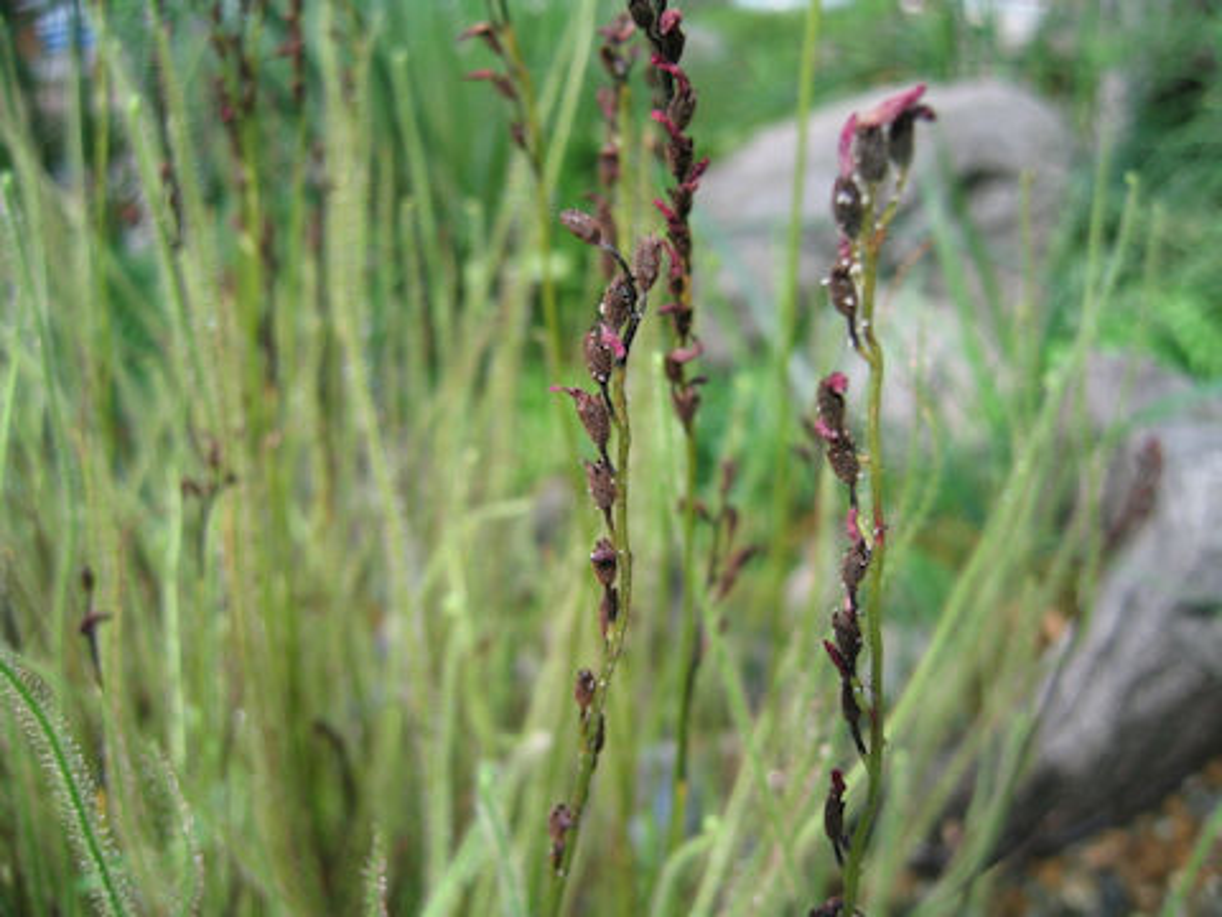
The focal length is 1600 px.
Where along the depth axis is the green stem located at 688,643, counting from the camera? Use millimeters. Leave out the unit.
256
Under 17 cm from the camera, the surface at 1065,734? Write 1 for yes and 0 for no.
0
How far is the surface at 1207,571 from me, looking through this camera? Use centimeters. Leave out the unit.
36.3
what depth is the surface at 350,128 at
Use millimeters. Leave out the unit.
287
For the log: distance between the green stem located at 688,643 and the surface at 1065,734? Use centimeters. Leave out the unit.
14.0
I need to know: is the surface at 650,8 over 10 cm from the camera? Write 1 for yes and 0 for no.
1
